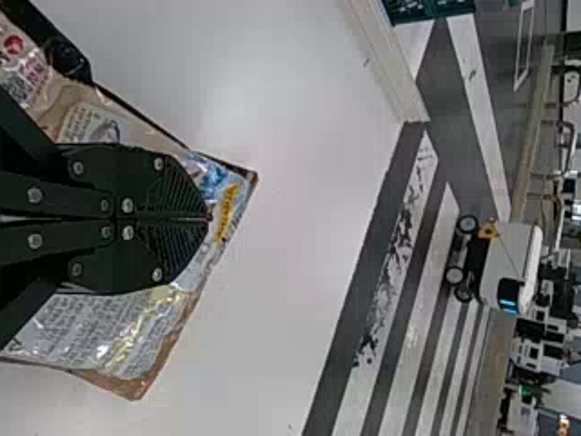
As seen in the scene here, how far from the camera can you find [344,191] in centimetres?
49.9

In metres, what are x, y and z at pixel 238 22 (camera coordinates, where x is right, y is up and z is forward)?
(-0.043, 0.165, 0.336)

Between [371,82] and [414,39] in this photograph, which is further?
[414,39]

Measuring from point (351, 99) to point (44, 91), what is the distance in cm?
35.8

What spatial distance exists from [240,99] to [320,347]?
31.6cm

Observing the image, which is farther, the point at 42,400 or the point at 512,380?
the point at 512,380

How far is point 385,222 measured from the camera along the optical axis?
237.1 cm

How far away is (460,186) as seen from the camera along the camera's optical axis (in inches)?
140.05

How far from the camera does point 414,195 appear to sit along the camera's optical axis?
105.43 inches

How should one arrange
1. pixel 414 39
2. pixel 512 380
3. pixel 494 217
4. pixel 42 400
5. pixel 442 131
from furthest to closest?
pixel 512 380, pixel 494 217, pixel 442 131, pixel 414 39, pixel 42 400

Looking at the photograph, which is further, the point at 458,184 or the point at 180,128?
the point at 458,184

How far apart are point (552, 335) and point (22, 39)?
9815mm

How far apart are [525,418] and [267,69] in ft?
31.083

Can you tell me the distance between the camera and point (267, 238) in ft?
1.302

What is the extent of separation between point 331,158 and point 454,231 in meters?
3.478

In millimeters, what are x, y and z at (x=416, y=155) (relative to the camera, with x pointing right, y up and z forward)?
(866, 430, 2628)

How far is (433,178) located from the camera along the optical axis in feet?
9.611

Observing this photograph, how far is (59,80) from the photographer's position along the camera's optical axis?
7.89 inches

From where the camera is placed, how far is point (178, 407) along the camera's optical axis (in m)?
0.333

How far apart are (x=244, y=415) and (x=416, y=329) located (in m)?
2.963

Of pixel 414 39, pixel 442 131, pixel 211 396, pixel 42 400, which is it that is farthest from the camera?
pixel 442 131

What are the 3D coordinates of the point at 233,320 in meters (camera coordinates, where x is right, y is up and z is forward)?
(-0.052, -0.095, 0.372)

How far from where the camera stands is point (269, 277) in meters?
0.405
